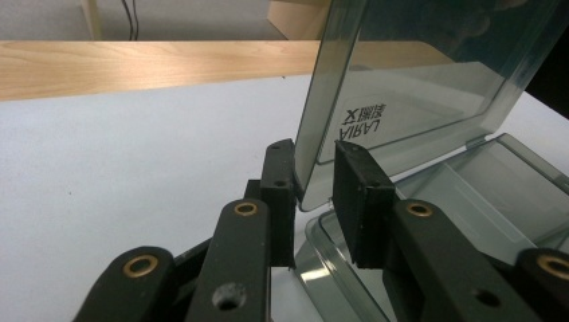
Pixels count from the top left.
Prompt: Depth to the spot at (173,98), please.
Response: about 20.0 centimeters

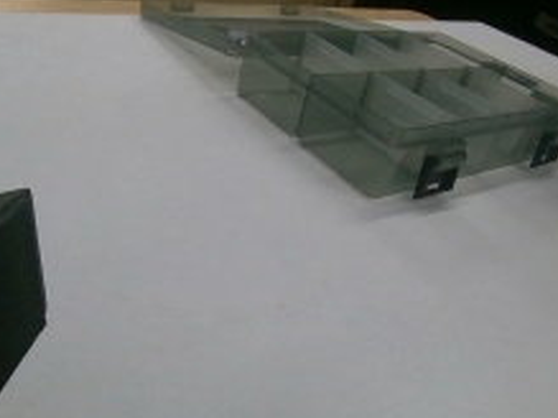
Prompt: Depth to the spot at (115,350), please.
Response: about 16.9 centimeters

